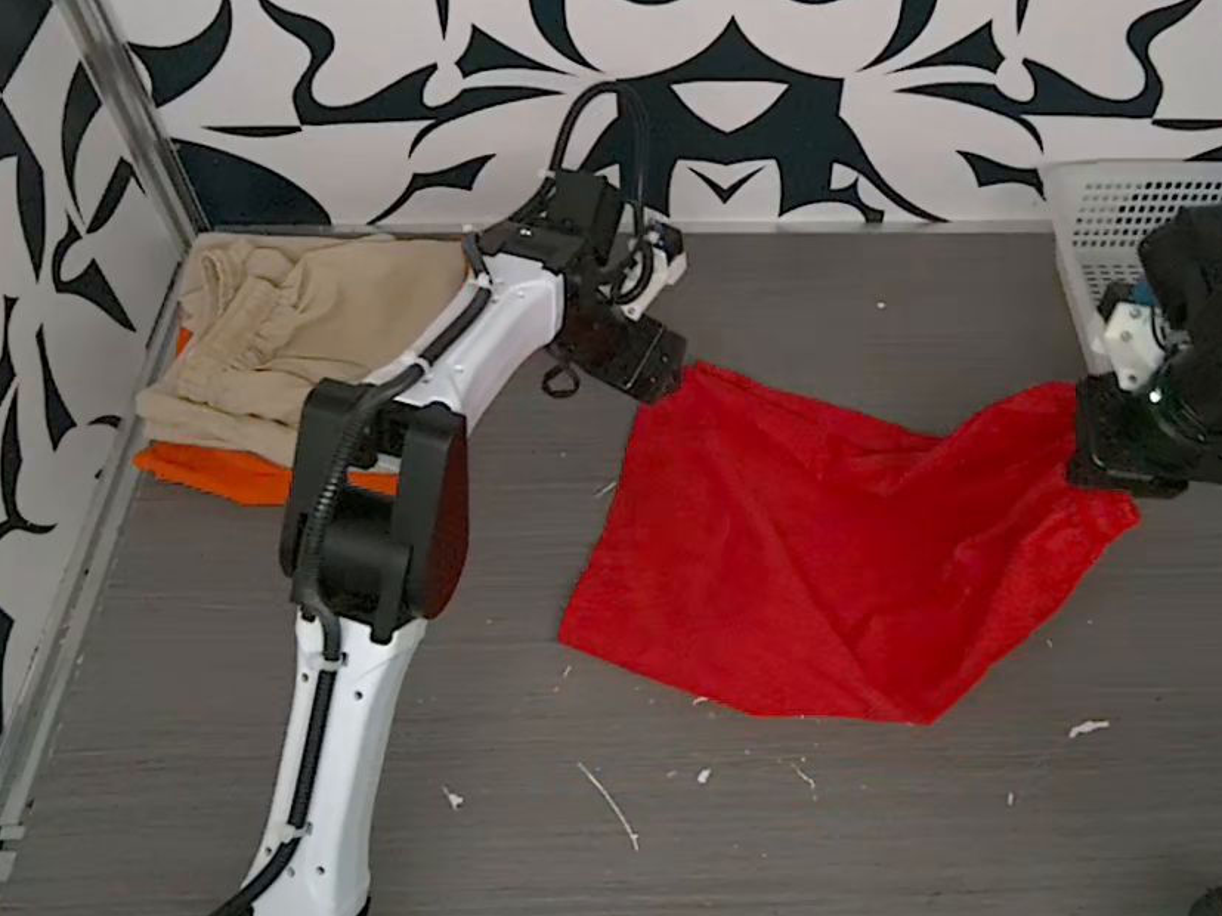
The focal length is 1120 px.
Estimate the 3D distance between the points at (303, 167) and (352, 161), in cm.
5.4
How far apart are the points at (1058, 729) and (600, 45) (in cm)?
74.8
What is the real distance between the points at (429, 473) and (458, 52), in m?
0.592
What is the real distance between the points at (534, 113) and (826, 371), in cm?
41.0
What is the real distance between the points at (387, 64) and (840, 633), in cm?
70.7
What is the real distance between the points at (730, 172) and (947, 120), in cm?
23.9
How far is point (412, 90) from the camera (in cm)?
115.1
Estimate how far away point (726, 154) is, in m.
1.213
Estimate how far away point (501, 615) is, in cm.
94.6
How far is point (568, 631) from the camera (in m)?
0.930
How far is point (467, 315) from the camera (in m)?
0.707
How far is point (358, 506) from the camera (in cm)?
63.8
